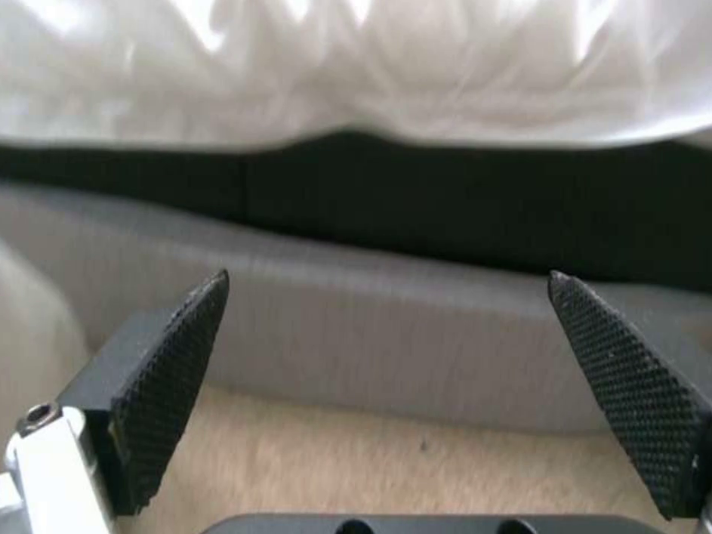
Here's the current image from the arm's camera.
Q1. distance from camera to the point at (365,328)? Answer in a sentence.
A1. Relative to the camera, the point at (365,328) sits at a depth of 0.440 metres.

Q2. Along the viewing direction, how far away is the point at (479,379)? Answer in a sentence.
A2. The distance between the lens and the point at (479,379) is 0.473 metres.

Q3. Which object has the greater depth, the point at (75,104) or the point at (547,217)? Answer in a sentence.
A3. Of the point at (75,104) and the point at (547,217), the camera is farther from the point at (547,217).

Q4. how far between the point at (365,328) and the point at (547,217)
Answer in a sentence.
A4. A straight line from the point at (365,328) to the point at (547,217) would be 0.225 metres long.

